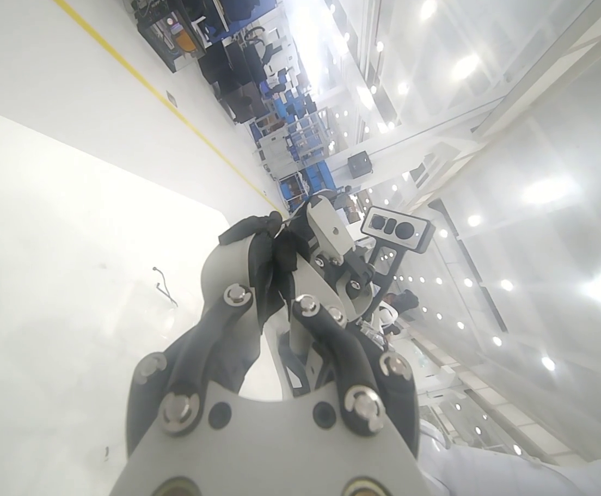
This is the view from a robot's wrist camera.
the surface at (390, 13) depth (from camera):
7.59 meters
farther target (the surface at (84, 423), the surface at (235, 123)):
The surface at (235, 123)
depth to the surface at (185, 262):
0.48 meters
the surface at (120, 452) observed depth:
0.25 meters
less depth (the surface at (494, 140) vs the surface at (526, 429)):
The surface at (494, 140)
